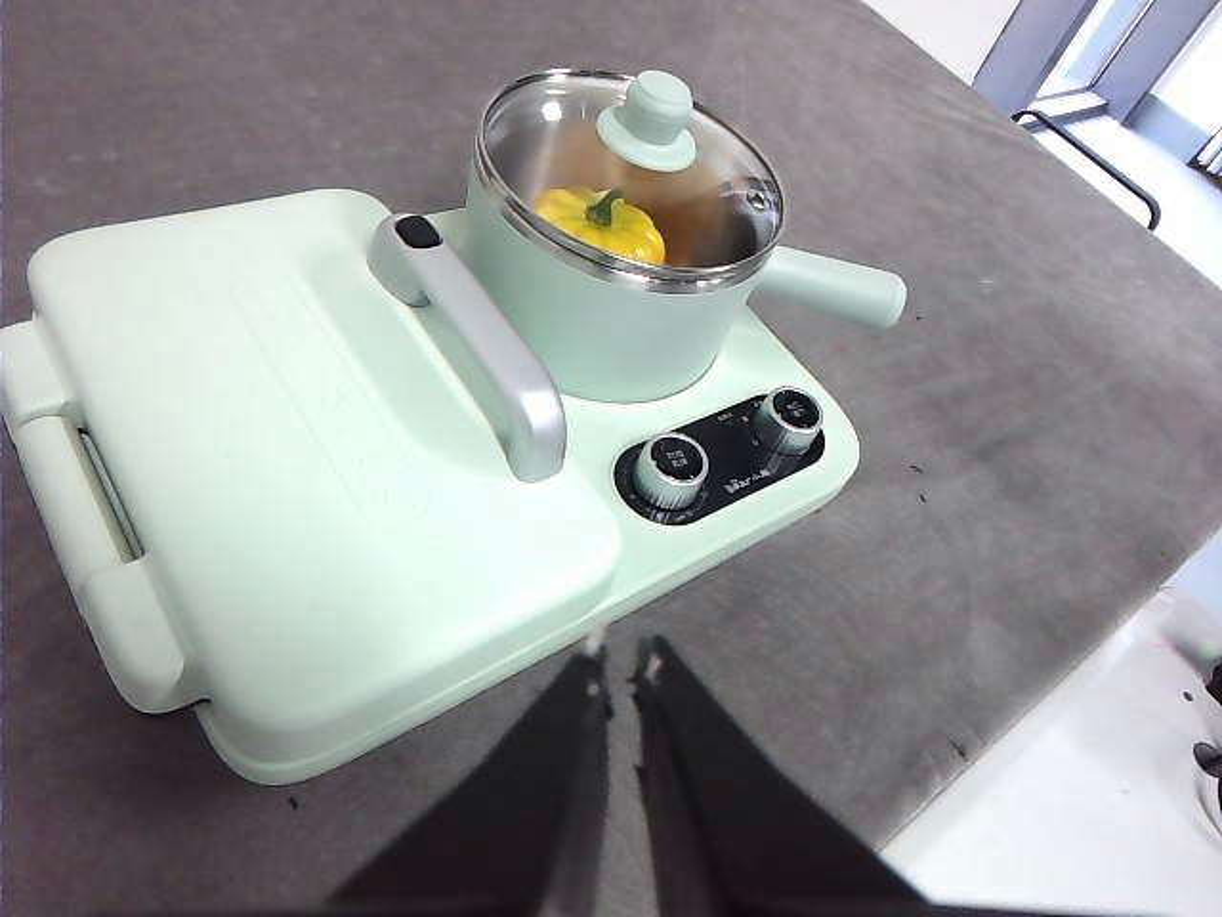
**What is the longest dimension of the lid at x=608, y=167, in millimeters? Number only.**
153

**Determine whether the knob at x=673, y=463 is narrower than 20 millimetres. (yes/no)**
no

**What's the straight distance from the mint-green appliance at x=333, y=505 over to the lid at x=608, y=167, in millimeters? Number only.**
209

